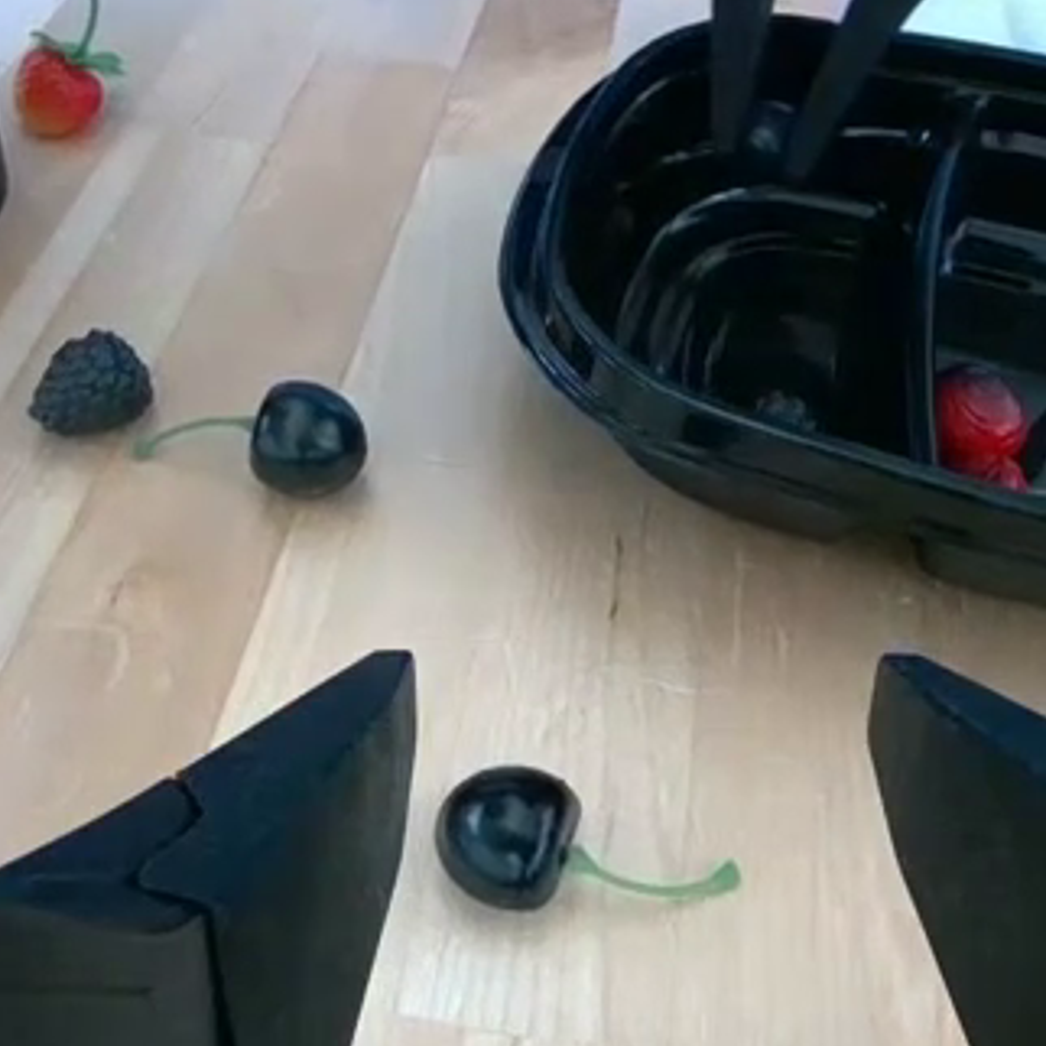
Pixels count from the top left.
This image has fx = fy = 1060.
Prompt: What gripper opening do I need for the blackberry located at [95, 391] (mm)?
Response: 26

Prompt: Taking depth into account, what's the distance between the dark cherry located at [303, 427] and the blackberry located at [95, 391] (mm)?
Response: 52

Prompt: Which one is more distant from the lens: the blackberry located at [95, 391] or the glossy black oval plastic tray?
Response: glossy black oval plastic tray

